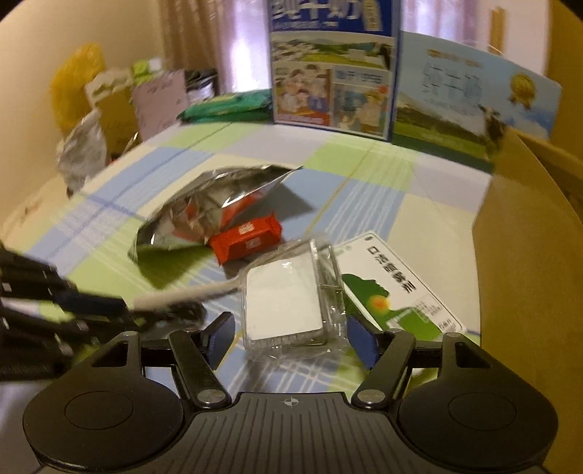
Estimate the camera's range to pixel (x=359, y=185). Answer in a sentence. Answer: That's 32.4 cm.
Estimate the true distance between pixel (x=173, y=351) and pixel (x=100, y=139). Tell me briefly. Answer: Looks like 118.9 cm.
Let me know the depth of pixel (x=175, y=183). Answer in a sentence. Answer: Pixel (x=175, y=183) sits about 35.0 cm away.
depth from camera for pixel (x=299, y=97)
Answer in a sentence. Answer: Its depth is about 42.6 cm.
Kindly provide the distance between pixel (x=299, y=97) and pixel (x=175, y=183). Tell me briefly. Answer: roughly 26.0 cm
